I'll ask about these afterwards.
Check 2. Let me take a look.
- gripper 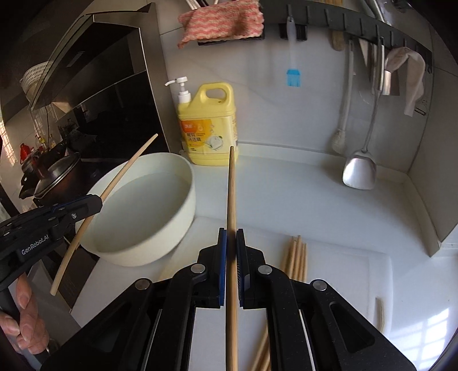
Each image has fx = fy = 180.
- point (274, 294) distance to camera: 0.059m
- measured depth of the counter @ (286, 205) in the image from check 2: 0.347m
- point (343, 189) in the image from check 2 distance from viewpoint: 0.362m
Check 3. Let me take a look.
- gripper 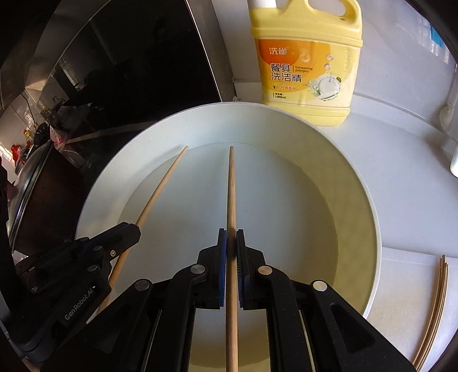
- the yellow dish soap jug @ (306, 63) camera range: 0.148m
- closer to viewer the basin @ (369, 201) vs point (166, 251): the basin @ (369, 201)
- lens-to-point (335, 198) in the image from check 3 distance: 0.142m
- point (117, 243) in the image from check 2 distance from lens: 0.286m
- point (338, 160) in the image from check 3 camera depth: 0.123m
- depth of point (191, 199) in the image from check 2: 0.303m
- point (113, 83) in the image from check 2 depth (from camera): 0.359m
